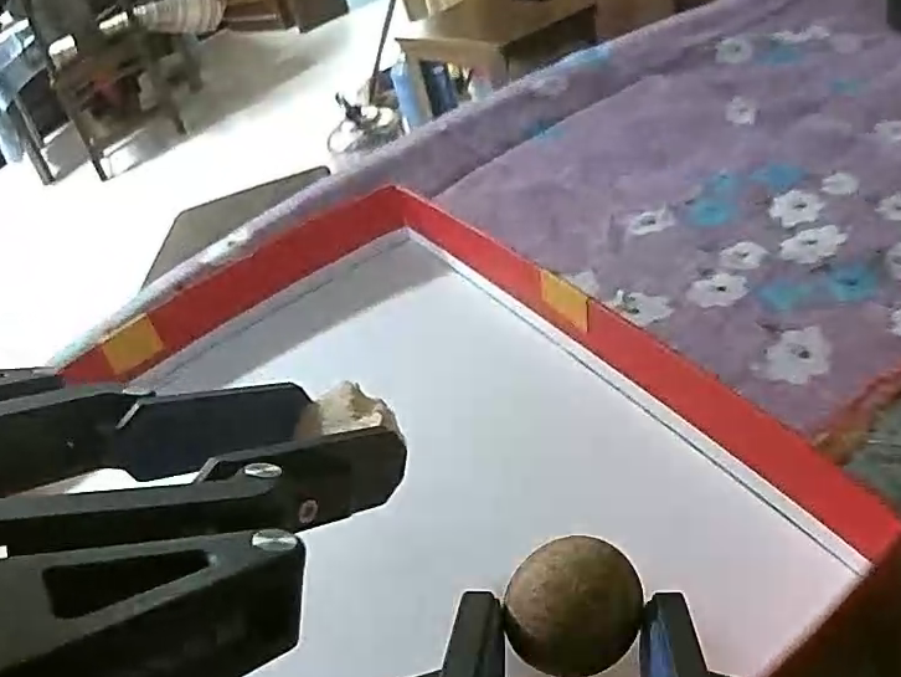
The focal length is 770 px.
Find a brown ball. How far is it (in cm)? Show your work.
Position in the image: (573, 608)
Opposite edges: (541, 672), (606, 542)
Apparent span = √((606 - 541)² + (672 - 542)²) = 145 px
True span ≈ 2.4 cm
Distance = focal length · true span / apparent span = 770 · 2.4 / 145 = 12.7 cm
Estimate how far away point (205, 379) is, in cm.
28.7
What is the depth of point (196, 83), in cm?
300.7
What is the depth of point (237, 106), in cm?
269.7
